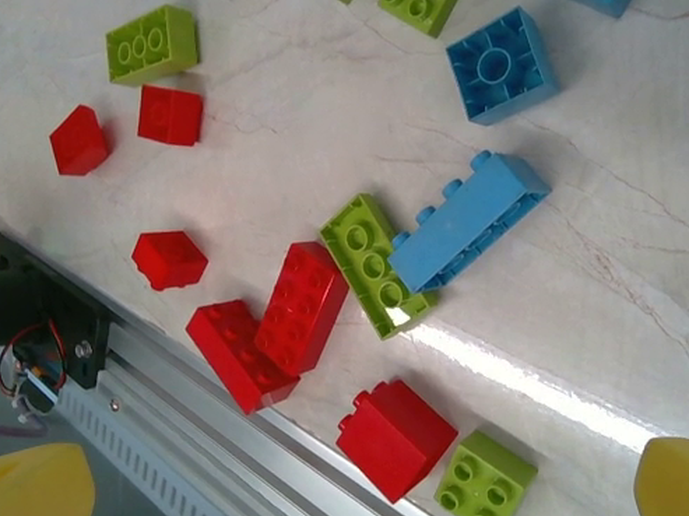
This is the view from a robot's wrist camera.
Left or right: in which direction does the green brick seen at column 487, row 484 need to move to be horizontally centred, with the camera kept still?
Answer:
left
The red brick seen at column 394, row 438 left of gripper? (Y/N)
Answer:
N
